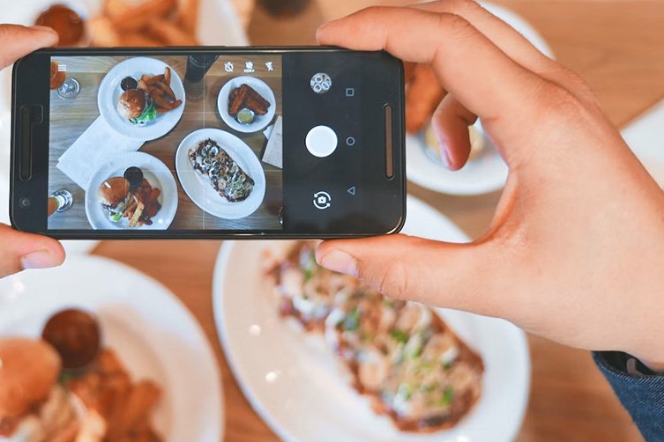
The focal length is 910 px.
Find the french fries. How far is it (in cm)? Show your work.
Location: (148, 18)
Edge pixels: (88, 30), (197, 9)
Span in the image = sqrt((197 - 88)^2 + (30 - 9)^2) = 111 px
Actual span ≈ 10.1 cm
Distance = focal length * actual span / span in the image = 910 * 10.1 / 111 = 82.8 cm
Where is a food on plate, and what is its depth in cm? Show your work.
Location: (382, 343)
Edge pixels: (274, 262), (470, 408)
Span in the image = sqrt((470 - 274)^2 + (408 - 262)^2) = 244 px
Actual span ≈ 22.9 cm
Distance = focal length * actual span / span in the image = 910 * 22.9 / 244 = 85.4 cm
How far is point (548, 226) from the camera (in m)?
0.614
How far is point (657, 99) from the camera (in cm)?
85.9
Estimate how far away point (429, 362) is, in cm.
84.8
